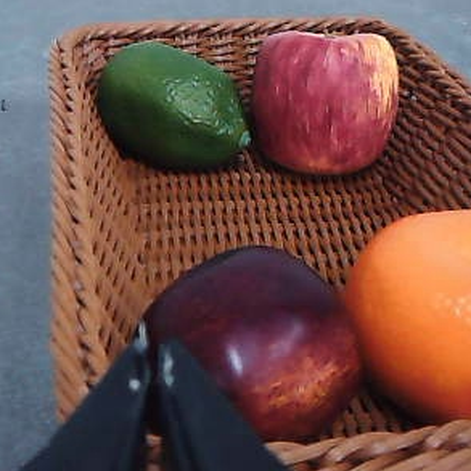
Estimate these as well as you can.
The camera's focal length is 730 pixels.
### If the red apple seen at 325,102 and the dark red fruit seen at 258,341 were lined up directly in front of the lens without changing how far each is from it, which would stay fully visible, the red apple seen at 325,102 or the dark red fruit seen at 258,341?
The dark red fruit.

### Suppose a lens blur is added that grows stronger with distance from the camera. Which of the red apple seen at 325,102 or the dark red fruit seen at 258,341 would be less blurred?
The dark red fruit.

### If the dark red fruit seen at 258,341 were nudged slightly to the left from the camera's view, would the dark red fruit seen at 258,341 and the green avocado-like fruit seen at 172,105 end up further apart or closer together?
Closer together.

### To line the green avocado-like fruit seen at 172,105 up vertically with the dark red fruit seen at 258,341 in the picture, must the green avocado-like fruit seen at 172,105 slide to the right?
Yes.

